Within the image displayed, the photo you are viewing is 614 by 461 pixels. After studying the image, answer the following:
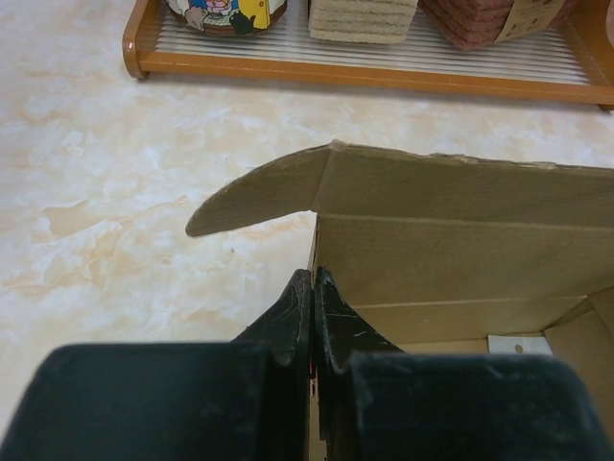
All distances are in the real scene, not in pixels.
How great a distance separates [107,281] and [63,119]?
16.3 centimetres

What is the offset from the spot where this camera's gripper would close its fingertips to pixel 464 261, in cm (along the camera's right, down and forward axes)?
(6.7, -0.6, 1.7)

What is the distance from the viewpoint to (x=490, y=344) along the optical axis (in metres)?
0.248

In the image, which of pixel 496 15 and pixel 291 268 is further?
pixel 496 15

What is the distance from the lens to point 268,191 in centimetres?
11.7

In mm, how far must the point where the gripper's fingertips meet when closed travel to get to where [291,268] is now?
118

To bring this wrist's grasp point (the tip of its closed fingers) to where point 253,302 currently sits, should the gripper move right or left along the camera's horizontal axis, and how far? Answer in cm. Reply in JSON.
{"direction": "left", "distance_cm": 4.0}

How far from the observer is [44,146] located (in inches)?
11.73

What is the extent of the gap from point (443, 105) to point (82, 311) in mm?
357

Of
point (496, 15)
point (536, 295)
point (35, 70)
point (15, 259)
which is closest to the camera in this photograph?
point (536, 295)

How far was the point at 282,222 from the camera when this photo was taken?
0.932 ft

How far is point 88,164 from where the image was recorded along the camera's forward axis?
0.293m

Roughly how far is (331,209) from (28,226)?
9.59 inches

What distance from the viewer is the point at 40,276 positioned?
9.60 inches

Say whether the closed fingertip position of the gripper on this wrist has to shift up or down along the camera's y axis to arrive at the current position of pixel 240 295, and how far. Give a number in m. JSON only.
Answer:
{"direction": "down", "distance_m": 0.024}

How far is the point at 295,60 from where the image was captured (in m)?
0.382

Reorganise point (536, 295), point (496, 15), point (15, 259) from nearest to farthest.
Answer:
1. point (536, 295)
2. point (15, 259)
3. point (496, 15)

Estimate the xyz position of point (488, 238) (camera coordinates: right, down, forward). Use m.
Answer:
(0.072, 0.003, 0.152)

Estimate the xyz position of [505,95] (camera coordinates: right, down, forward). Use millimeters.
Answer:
(189, -132, 363)

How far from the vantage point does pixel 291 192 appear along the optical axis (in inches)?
4.72

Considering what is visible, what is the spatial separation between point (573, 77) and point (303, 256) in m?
0.386

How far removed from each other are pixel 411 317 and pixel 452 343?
0.059m

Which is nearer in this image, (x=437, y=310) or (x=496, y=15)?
(x=437, y=310)

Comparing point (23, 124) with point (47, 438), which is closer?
point (47, 438)

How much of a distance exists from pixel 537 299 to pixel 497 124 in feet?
0.727

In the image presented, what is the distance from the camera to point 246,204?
0.391ft

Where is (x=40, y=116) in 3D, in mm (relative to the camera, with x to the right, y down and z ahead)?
(-229, -97, 313)
